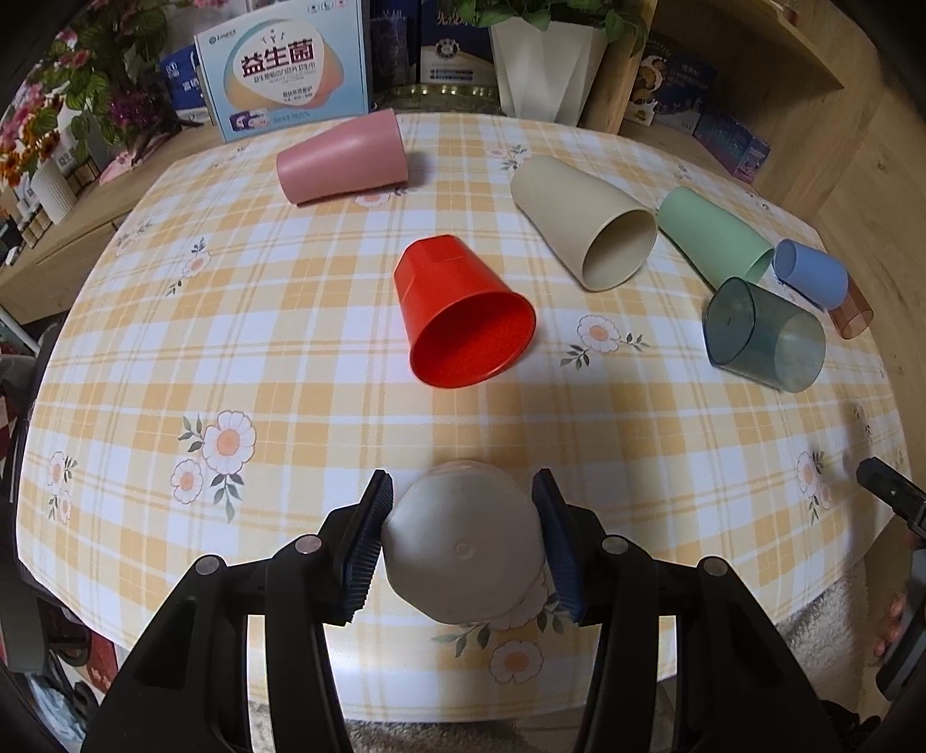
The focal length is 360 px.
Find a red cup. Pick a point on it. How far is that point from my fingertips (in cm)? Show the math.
Where the fingertips would meet: at (460, 478), depth ≈ 13.1 cm
Red cup: at (467, 325), depth ≈ 20.2 cm
Forward = object depth - fingertip depth = 20.2 - 13.1 = 7.1 cm
Right of the fingertips ≈ 0.4 cm
Down from the fingertips ≈ -6.9 cm
Straight-line distance = sqrt(forward^2 + right^2 + down^2) = sqrt(7.1^2 + 0.4^2 + (-6.9)^2) = 9.9 cm
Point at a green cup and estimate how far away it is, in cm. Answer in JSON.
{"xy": [721, 247], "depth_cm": 21.6}
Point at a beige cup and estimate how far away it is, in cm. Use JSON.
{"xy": [615, 239], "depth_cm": 23.6}
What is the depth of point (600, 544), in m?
0.074
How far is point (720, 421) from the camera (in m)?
0.197
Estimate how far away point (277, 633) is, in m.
0.047
